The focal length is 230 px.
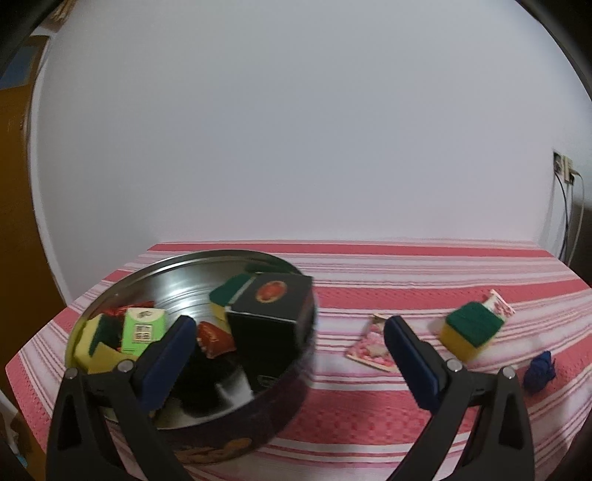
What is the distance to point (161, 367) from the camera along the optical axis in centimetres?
6.9

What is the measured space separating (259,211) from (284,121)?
0.762ft

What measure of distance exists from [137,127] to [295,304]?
0.772 metres

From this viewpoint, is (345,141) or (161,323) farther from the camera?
(345,141)

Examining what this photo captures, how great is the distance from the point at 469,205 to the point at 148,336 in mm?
675

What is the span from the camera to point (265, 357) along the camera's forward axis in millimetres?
144

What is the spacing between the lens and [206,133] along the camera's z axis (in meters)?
0.508

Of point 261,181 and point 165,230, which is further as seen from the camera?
point 165,230

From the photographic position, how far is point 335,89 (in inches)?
15.94

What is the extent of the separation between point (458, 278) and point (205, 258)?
0.419 meters

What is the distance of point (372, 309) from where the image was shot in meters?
0.283

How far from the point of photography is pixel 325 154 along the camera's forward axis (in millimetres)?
476

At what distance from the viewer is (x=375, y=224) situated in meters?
0.517

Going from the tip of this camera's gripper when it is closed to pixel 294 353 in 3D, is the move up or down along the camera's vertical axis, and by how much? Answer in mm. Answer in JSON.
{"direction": "down", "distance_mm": 32}

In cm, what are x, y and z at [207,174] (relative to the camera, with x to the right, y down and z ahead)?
(-22.5, -20.2, 55.5)

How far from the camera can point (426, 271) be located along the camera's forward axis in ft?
1.150

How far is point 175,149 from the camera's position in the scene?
543 millimetres

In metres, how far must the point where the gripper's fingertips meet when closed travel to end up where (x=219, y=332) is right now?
0.110

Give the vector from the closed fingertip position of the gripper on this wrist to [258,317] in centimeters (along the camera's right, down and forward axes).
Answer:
(-1.9, 0.6, 0.0)

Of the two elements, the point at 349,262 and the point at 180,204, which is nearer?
the point at 349,262

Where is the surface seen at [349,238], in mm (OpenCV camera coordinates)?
(143, -27, 544)

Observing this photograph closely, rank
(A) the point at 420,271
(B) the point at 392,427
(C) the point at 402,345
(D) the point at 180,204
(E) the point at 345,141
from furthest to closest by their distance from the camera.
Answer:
(D) the point at 180,204, (E) the point at 345,141, (A) the point at 420,271, (B) the point at 392,427, (C) the point at 402,345

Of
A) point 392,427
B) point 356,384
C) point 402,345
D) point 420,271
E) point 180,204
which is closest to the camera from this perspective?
point 402,345

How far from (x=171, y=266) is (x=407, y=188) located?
1.655ft

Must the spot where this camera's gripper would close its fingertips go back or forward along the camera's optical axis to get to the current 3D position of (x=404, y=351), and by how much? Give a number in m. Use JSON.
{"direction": "back", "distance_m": 0.046}

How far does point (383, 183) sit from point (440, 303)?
30.8cm

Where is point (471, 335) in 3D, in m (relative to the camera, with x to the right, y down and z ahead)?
(0.181, 0.086, 0.161)
